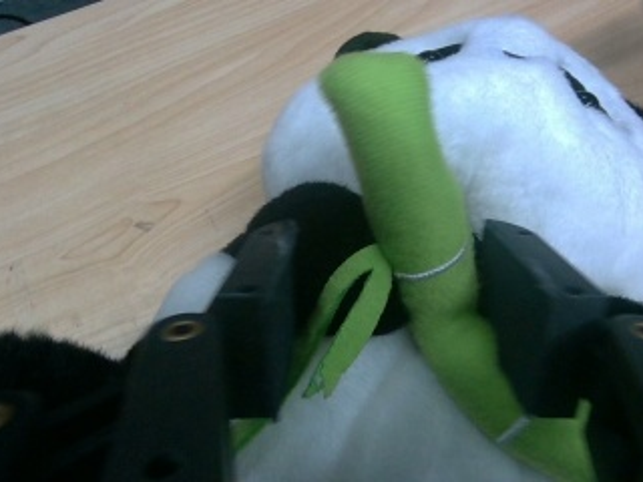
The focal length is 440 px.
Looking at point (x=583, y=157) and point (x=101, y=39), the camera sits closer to point (x=583, y=157).
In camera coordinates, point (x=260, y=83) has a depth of 27 centimeters.
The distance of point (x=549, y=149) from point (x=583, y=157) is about 1 centimeter.
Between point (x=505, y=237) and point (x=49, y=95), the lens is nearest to point (x=505, y=237).
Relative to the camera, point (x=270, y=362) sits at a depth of 8 centimeters.
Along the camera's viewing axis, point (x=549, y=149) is 11 centimeters out.
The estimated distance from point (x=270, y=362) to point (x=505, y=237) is 5 centimeters.
